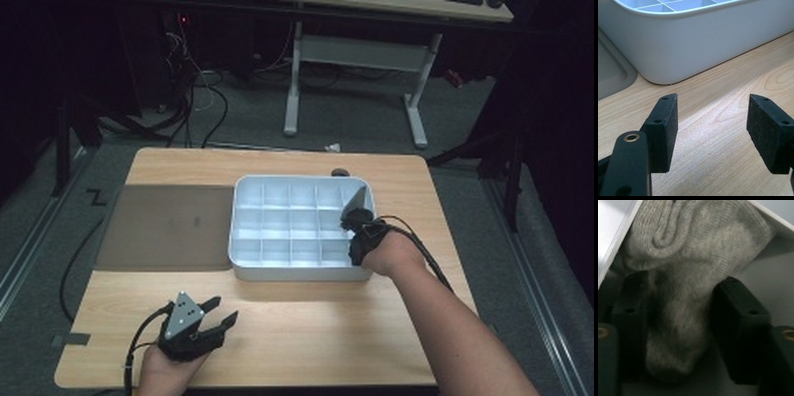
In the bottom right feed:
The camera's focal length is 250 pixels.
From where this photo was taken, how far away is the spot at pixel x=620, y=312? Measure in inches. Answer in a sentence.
The z-distance from the camera to the spot at pixel x=620, y=312 is 2.7 inches.
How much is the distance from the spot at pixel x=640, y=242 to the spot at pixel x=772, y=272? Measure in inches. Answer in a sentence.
The spot at pixel x=640, y=242 and the spot at pixel x=772, y=272 are 2.2 inches apart.
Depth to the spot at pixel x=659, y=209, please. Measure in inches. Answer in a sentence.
The distance from the camera to the spot at pixel x=659, y=209 is 3.1 inches.
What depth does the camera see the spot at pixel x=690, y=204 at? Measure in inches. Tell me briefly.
The spot at pixel x=690, y=204 sits 3.1 inches from the camera.
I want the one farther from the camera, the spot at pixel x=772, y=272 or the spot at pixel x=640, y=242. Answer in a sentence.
Between the spot at pixel x=772, y=272 and the spot at pixel x=640, y=242, the one lying at greater depth is the spot at pixel x=772, y=272.
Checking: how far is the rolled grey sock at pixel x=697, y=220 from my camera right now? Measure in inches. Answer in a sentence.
The rolled grey sock at pixel x=697, y=220 has a depth from the camera of 3.5 inches.
